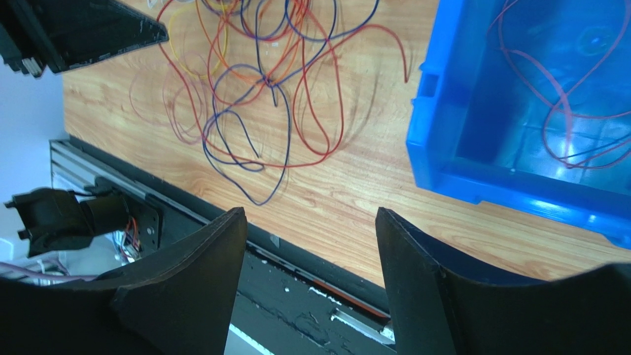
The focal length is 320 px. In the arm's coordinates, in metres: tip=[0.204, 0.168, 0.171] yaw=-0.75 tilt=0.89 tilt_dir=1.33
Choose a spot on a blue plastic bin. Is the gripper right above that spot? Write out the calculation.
Blue plastic bin: pixel (480, 158)
Going straight down, the gripper lands at: (405, 174)
Offset right in the picture ≈ 0.060 m
Offset up in the picture ≈ 0.016 m
Picture right, in the arm's axes = (cos(yaw), sin(yaw)) = (cos(-0.75), sin(-0.75)) = (0.732, -0.682)
Picture up, in the arm's axes = (-sin(yaw), cos(yaw)) = (0.682, 0.732)
Move = offset right × picture right + offset up × picture up = 0.060 × (0.732, -0.682) + 0.016 × (0.682, 0.732) = (0.055, -0.029) m
Target = tip + move = (0.204, 0.168) + (0.055, -0.029) = (0.259, 0.139) m
Length of the move = √(0.055² + (-0.029)²) = 0.062 m
Lined up (within 0.02 m)? 0.062 ≥ 0.02, so no
